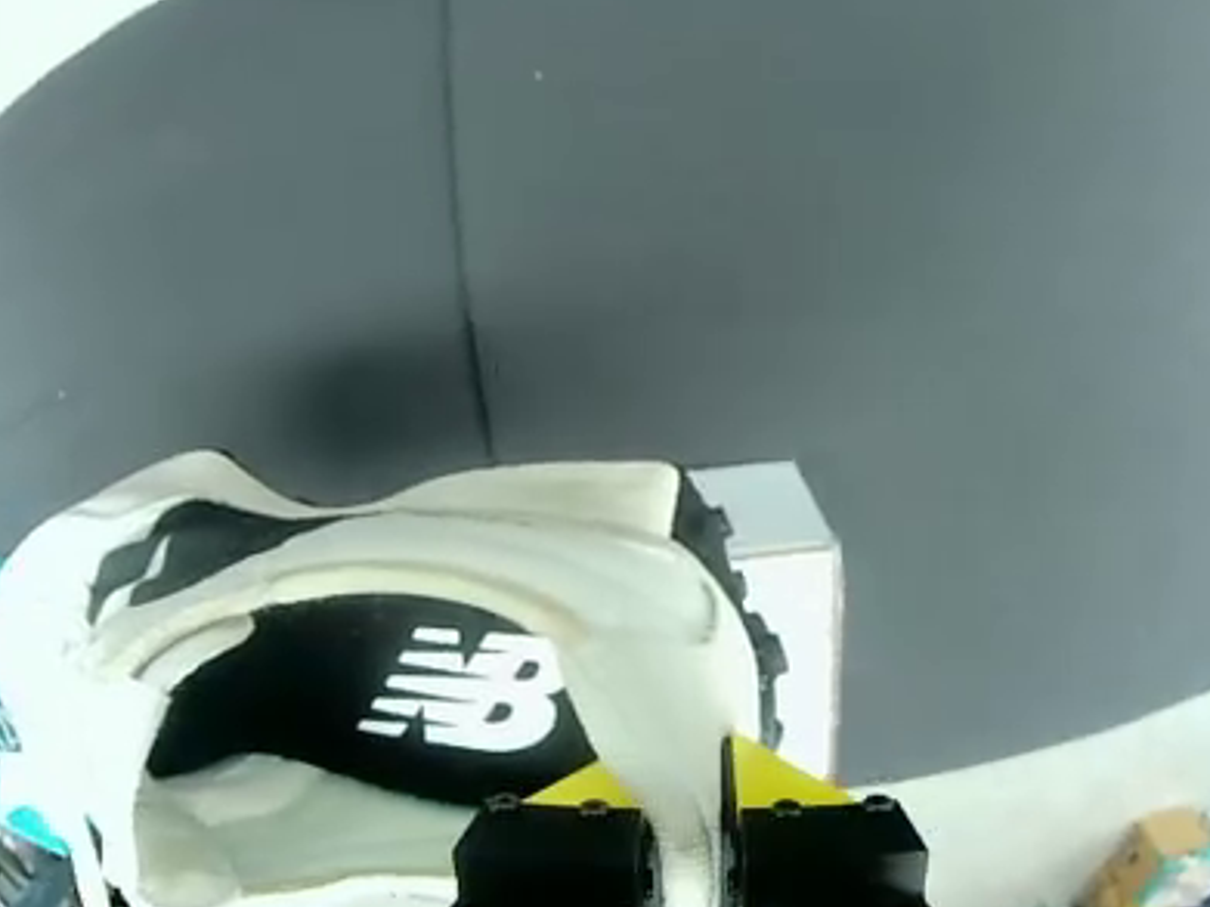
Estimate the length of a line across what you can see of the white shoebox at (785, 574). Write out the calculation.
Real size ≈ 15.3 cm
Edges: (751, 466), (834, 726)
Size in the image = √((834 - 751)² + (726 - 466)²) = 273 px
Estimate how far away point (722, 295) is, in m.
0.345
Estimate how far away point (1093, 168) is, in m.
0.315
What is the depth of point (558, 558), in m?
0.117
